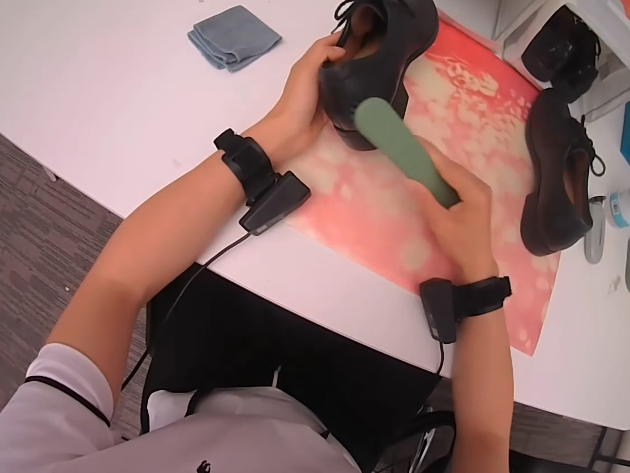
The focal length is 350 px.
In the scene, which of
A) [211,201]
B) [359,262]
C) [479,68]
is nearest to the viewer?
[211,201]

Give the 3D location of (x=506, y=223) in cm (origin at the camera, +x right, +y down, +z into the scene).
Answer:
(25.6, -1.6, 41.5)

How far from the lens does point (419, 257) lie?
376mm

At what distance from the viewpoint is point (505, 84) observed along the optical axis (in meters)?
0.471

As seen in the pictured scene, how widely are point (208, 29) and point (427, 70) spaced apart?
30.8 cm

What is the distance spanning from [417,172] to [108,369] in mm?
314

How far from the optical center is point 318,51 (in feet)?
1.010

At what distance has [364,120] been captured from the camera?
28.2cm

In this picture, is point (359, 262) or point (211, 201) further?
point (359, 262)

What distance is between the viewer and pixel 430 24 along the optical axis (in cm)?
35.0

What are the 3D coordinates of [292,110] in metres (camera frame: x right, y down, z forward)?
(-0.022, -0.119, 0.314)

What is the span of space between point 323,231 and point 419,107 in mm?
217

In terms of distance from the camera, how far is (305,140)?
0.349 metres

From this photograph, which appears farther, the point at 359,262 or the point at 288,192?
the point at 359,262

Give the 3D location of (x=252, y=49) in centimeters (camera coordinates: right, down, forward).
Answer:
(-8.0, -23.5, 38.9)

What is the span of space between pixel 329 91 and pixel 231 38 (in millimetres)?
194

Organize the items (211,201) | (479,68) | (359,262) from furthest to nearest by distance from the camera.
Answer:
(479,68) → (359,262) → (211,201)

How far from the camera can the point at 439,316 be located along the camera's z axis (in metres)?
0.347

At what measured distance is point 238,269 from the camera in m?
0.348

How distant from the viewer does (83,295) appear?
237mm

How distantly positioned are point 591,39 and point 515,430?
1288 millimetres

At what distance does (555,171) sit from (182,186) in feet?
1.455
